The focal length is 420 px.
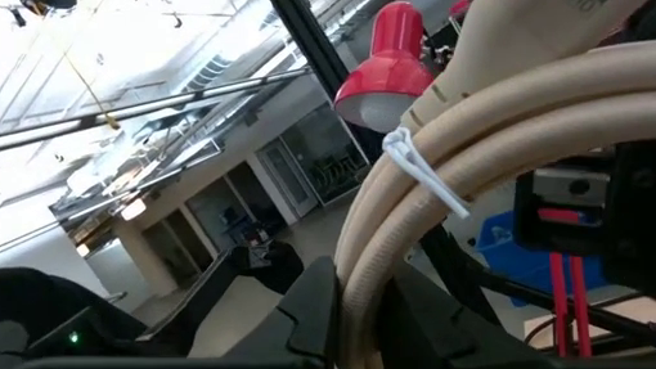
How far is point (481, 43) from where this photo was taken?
77mm

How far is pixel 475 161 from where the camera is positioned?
8.1cm

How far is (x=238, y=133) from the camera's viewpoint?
5118 millimetres

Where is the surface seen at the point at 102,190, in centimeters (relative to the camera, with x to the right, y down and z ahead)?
(-253.5, 7.3, 455.4)

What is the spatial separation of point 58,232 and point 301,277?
5056 millimetres

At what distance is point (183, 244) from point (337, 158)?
2099 millimetres

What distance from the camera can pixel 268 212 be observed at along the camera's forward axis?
504.8 centimetres

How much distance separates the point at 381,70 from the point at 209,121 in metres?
4.771

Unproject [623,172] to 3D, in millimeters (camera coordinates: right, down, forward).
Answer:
(97, -4, 140)

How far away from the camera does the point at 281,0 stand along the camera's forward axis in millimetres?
577

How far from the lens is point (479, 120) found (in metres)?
0.079

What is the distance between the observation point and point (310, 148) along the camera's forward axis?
5.125m

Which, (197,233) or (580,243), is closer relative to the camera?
(580,243)

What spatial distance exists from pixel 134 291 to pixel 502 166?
5.138 metres

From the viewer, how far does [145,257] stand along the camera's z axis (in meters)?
4.666

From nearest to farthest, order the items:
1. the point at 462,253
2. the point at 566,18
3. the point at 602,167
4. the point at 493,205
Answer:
the point at 566,18
the point at 602,167
the point at 462,253
the point at 493,205

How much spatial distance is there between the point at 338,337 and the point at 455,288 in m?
0.614

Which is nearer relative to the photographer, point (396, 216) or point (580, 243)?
point (396, 216)

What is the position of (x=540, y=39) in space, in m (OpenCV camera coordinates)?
(0.037, -0.025, 0.075)

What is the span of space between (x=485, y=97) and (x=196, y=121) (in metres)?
5.136

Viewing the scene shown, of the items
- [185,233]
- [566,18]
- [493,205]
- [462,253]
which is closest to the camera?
[566,18]

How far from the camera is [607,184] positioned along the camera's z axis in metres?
0.151

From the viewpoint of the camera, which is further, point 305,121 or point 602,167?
point 305,121
